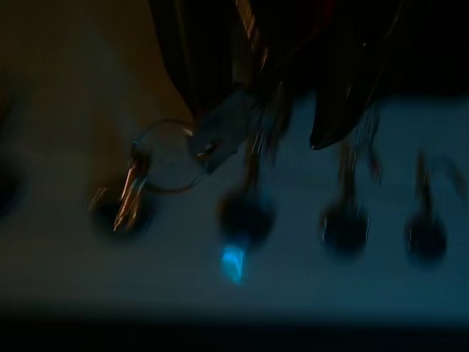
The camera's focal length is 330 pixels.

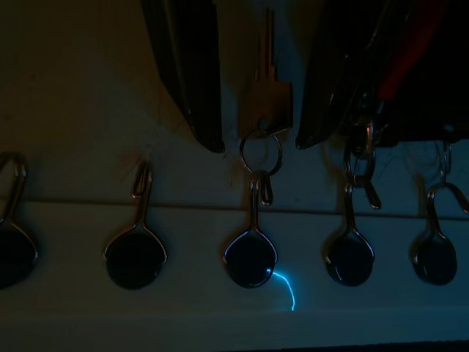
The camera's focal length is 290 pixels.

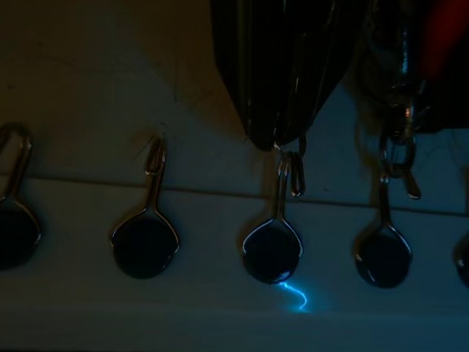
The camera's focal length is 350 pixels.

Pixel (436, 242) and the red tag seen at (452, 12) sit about 8 centimeters from each other.
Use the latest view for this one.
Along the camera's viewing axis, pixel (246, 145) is 11 centimeters out.
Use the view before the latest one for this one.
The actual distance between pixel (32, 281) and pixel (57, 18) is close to 9 centimeters.
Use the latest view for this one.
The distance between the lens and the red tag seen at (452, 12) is 9 centimeters.
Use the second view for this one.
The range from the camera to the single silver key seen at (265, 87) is 10 centimeters.
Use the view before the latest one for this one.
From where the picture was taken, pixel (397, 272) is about 12 centimeters away.
